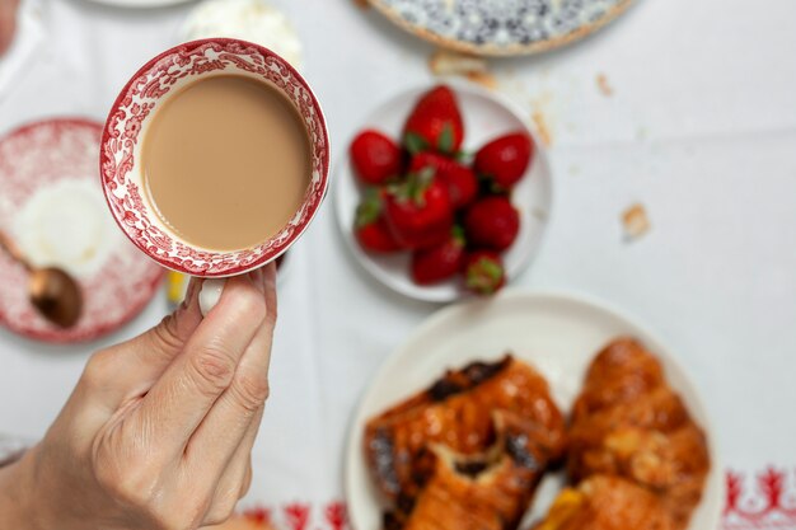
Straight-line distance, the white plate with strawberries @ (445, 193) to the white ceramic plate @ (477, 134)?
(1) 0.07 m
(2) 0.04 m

(1) 0.07 m

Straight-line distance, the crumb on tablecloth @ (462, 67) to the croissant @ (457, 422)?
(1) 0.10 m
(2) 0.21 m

(2) 0.21 m

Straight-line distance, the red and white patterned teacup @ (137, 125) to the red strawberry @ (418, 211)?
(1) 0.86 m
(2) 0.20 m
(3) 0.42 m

(2) 0.20 m

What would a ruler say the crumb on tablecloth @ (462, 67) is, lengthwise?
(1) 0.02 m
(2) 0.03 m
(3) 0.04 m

(3) 0.04 m

